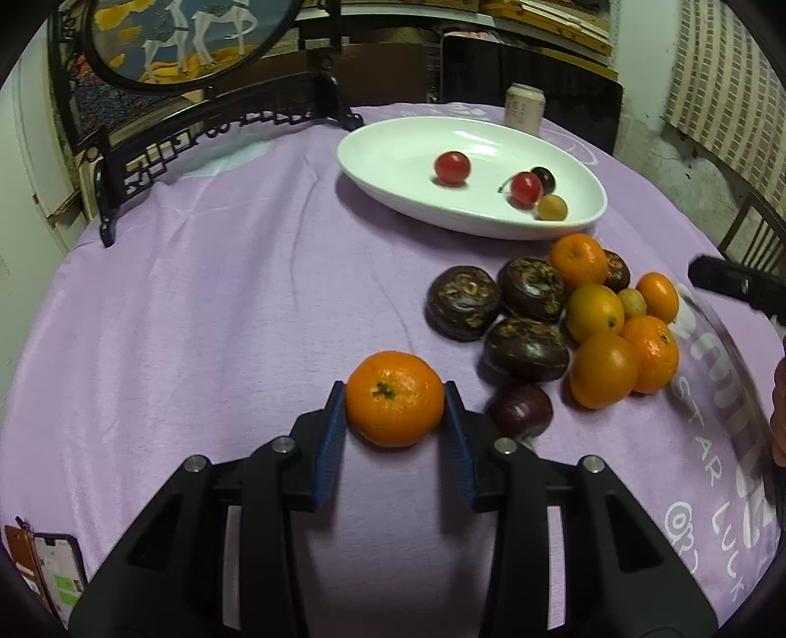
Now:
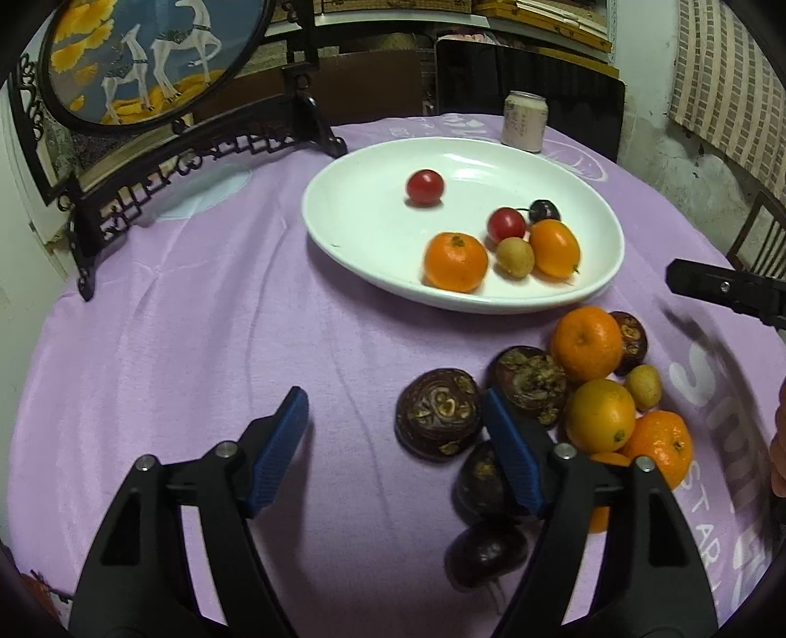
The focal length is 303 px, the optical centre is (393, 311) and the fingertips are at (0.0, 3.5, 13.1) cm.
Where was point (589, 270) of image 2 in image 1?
[577, 218]
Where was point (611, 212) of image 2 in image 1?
[598, 181]
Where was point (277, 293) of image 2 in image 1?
[314, 222]
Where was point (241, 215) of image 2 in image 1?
[270, 171]
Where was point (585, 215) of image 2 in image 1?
[574, 180]
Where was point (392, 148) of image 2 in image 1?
[410, 122]
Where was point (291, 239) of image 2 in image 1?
[322, 187]
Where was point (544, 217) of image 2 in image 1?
[541, 180]
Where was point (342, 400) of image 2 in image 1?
[378, 295]
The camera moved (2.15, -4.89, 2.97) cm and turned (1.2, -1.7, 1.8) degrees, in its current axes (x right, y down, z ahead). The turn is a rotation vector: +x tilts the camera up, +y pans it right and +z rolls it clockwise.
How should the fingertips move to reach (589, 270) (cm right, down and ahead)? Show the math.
In image 1: (577, 218)
Lens distortion: too large to triangulate
Estimated depth ≈ 17.7 cm
Right of the camera ≈ 13.6 cm
Down from the camera ≈ -2.8 cm
Offset = (right, down, depth) - fingertips = (13.6, -2.8, 17.7) - (0.0, 3.5, 13.1) = (13.6, -6.3, 4.6) cm
Would the fingertips close on that exact spot? no
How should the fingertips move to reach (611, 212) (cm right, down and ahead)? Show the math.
In image 1: (598, 181)
Lens distortion: too large to triangulate
Estimated depth ≈ 19.5 cm
Right of the camera ≈ 18.3 cm
Down from the camera ≈ -8.3 cm
Offset = (right, down, depth) - fingertips = (18.3, -8.3, 19.5) - (0.0, 3.5, 13.1) = (18.3, -11.8, 6.4) cm
Would the fingertips close on that exact spot? no
